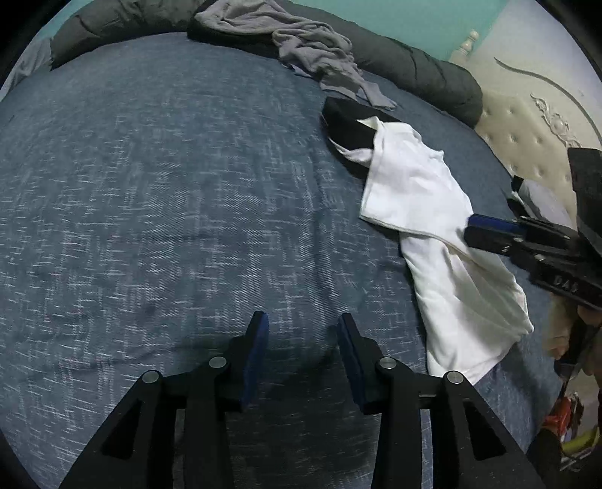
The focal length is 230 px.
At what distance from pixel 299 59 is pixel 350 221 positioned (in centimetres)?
39.7

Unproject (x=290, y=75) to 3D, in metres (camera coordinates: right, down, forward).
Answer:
(-0.010, -0.327, 0.343)

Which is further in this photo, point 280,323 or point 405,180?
point 405,180

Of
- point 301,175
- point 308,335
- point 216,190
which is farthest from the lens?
point 301,175

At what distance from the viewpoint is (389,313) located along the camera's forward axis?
0.475ft

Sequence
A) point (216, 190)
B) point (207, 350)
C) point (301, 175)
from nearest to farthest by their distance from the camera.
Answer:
point (207, 350) < point (216, 190) < point (301, 175)

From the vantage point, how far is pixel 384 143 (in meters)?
0.195

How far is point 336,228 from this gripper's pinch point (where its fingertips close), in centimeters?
6.9

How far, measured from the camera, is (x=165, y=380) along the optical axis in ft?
0.203

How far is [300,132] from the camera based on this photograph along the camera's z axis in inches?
8.82

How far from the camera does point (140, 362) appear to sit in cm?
8.3

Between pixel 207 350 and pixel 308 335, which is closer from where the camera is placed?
pixel 207 350

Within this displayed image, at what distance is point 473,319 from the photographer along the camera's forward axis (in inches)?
5.54

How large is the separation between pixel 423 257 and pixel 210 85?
1.063ft

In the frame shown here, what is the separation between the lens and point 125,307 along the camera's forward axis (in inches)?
3.68

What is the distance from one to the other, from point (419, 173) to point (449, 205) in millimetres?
43

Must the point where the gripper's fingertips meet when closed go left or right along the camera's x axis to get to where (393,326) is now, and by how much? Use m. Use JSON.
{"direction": "right", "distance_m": 0.068}

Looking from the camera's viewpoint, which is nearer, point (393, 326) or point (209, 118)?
point (393, 326)

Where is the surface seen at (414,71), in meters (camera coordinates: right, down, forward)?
(0.438, -0.651, 0.566)

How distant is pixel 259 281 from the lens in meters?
0.128

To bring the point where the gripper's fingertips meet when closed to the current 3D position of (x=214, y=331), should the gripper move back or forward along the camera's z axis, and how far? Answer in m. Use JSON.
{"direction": "back", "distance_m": 0.025}

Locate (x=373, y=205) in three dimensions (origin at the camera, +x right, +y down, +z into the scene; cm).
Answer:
(6.5, -3.4, 18.1)

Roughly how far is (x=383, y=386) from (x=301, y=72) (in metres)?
0.496

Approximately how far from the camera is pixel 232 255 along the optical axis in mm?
131

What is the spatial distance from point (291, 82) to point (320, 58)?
0.368 ft

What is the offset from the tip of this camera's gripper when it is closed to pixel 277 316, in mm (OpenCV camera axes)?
(-10, 4, -9)

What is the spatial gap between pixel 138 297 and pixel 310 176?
0.160 m
